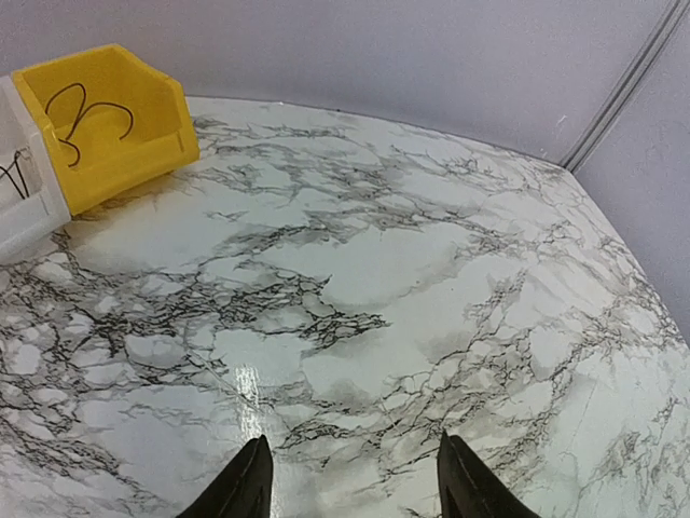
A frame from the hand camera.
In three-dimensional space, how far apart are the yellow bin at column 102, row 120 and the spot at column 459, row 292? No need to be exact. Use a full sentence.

Measured in 3D, the distance from the yellow bin at column 102, row 120 to the spot at column 459, row 292 is 403 mm.

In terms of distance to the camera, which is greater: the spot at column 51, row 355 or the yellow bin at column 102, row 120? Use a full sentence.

Out of the spot at column 51, row 355 and the yellow bin at column 102, row 120, the one further from the camera is the yellow bin at column 102, row 120.

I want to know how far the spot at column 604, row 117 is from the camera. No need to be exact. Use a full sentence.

The distance between the lens and the spot at column 604, row 117 is 593 mm.

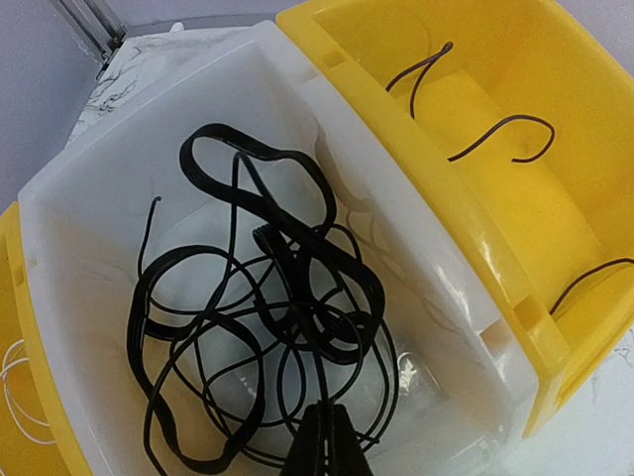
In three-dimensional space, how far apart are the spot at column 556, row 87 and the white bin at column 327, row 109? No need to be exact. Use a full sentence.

Measured in 3D, the distance from the spot at column 556, row 87 to the white bin at column 327, row 109 is 121 mm.

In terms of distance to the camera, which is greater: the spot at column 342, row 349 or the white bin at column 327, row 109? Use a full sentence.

Out of the spot at column 342, row 349 and the white bin at column 327, row 109, the one further from the camera is the spot at column 342, row 349.

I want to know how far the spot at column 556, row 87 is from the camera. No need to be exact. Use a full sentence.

The distance between the lens and the spot at column 556, row 87 is 122 mm.

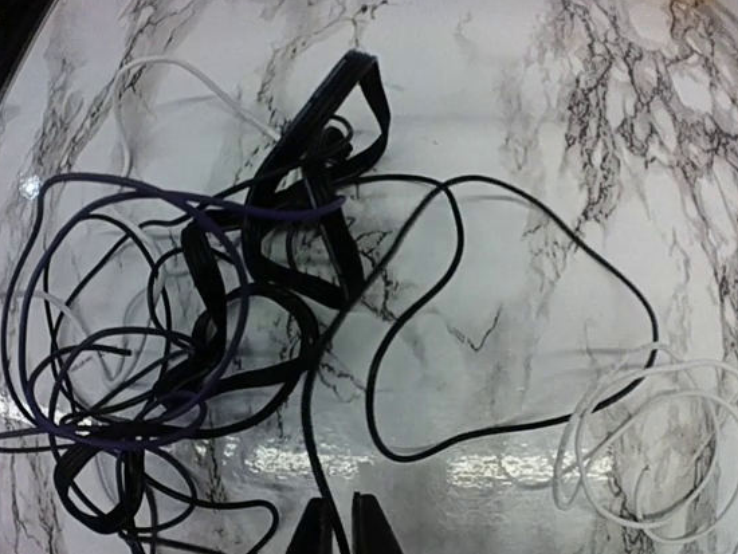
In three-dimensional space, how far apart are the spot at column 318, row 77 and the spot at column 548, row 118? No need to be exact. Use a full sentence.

Measured in 3D, the distance from the spot at column 318, row 77 to the spot at column 548, row 118 is 92 mm.

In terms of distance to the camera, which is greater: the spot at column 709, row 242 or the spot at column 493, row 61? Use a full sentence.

Out of the spot at column 709, row 242 and the spot at column 493, row 61, the one further from the camera is the spot at column 493, row 61.

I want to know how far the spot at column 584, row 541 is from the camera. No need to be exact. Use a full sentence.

The distance between the lens and the spot at column 584, row 541 is 117 mm.

